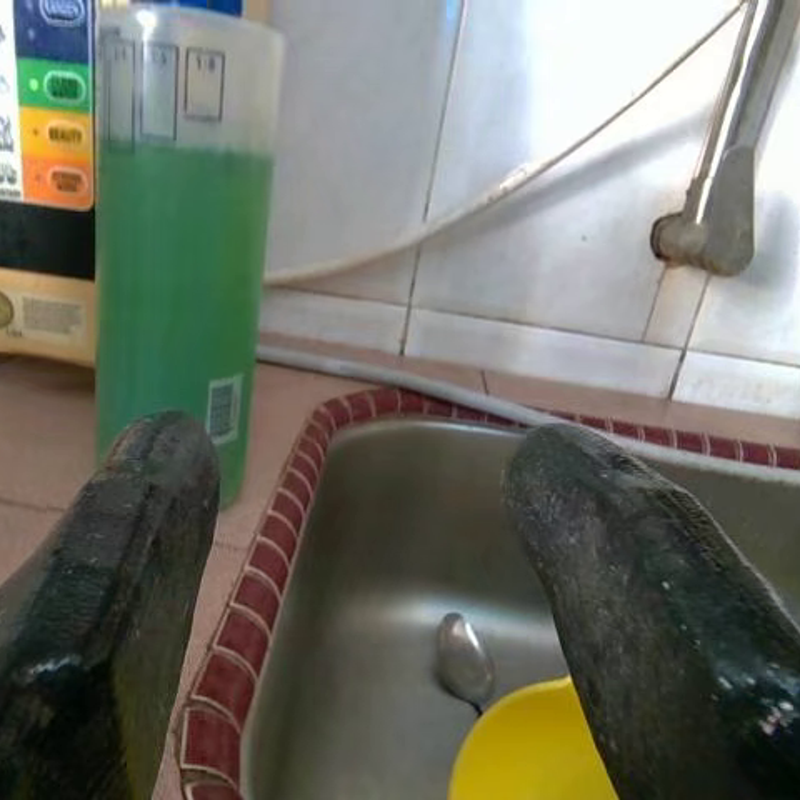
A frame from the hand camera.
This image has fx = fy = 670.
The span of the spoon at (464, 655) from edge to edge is 3.6 centimeters.
